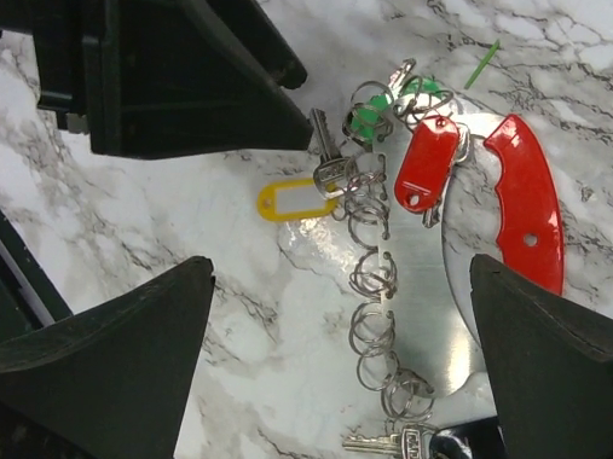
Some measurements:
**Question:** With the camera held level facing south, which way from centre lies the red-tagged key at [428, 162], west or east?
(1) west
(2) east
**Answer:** 1

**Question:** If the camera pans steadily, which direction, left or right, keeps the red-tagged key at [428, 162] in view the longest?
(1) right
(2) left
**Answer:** 1

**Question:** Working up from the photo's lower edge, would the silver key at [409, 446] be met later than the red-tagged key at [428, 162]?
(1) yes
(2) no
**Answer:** 2

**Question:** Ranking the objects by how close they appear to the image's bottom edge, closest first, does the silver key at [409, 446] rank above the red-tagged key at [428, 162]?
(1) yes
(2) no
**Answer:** 1

